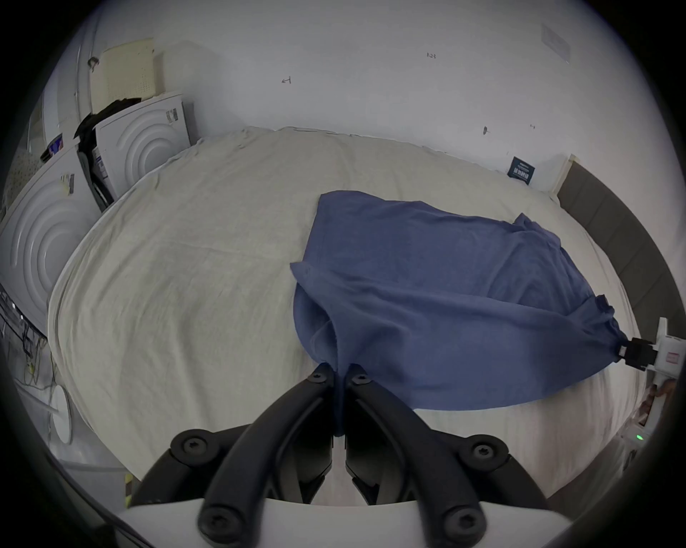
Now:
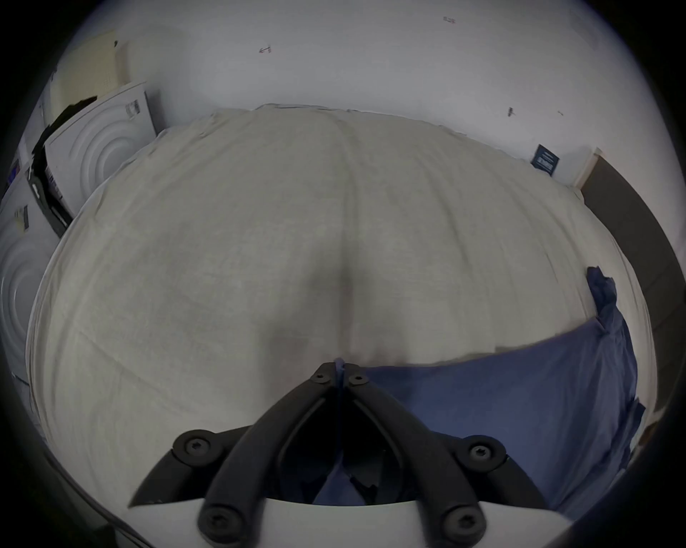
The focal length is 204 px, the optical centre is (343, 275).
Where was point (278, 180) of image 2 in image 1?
[306, 177]
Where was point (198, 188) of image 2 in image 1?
[257, 178]
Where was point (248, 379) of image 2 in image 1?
[295, 242]
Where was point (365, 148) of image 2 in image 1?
[357, 162]
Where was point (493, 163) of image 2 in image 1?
[456, 171]
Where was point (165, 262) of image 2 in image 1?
[245, 207]
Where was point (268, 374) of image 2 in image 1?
[305, 240]
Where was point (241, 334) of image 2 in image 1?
[293, 229]
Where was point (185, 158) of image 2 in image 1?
[236, 161]
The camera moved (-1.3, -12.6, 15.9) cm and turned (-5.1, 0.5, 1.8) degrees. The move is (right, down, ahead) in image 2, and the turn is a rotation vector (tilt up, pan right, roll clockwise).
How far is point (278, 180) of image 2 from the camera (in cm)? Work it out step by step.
Same point in image 1: (306, 177)
Lens distortion: too large to triangulate
Estimated depth ~ 20.7 cm
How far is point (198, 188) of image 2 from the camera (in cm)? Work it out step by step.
Same point in image 1: (257, 178)
Lens distortion: too large to triangulate
Estimated depth ~ 20.1 cm
